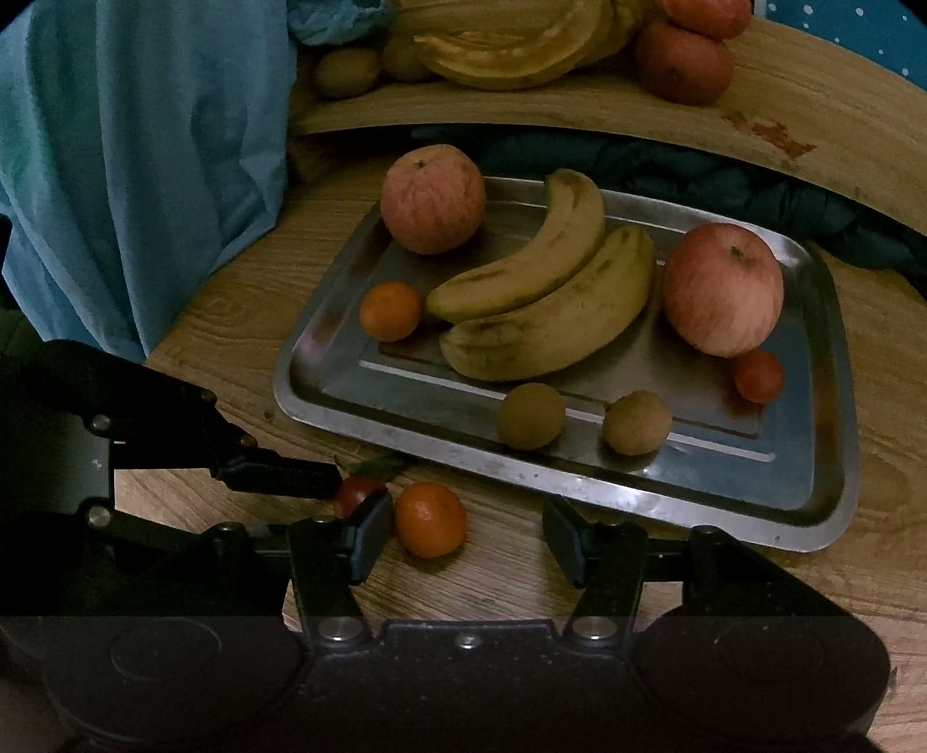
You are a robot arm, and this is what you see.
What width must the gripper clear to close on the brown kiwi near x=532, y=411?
1.1 in
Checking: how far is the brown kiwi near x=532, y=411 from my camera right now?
6.8 in
